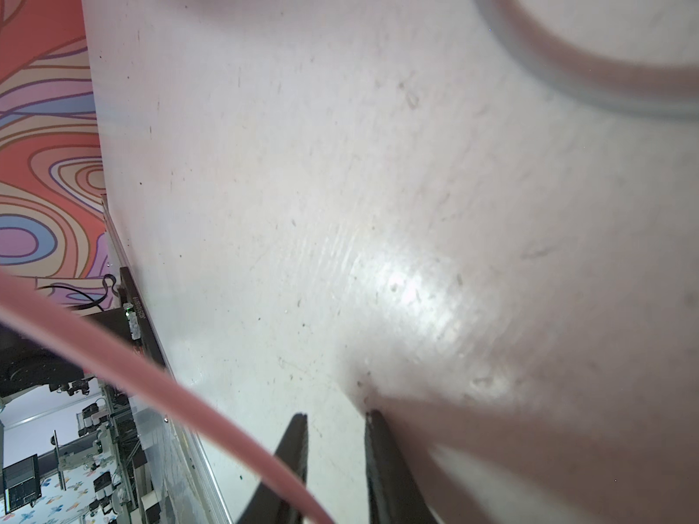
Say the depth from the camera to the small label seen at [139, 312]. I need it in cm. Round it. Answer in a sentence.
The small label seen at [139, 312] appears at a camera distance of 39cm.
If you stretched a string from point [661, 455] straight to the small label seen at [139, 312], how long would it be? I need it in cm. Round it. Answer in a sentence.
The real-world distance between point [661, 455] and the small label seen at [139, 312] is approximately 48cm.
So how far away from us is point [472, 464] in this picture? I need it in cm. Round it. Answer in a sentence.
Point [472, 464] lies at roughly 7cm from the camera.
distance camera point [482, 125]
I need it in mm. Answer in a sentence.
From the viewpoint of this photo, point [482, 125] is 59mm away.
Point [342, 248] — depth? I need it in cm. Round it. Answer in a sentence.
Point [342, 248] lies at roughly 9cm from the camera.
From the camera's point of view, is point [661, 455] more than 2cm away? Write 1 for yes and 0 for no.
1
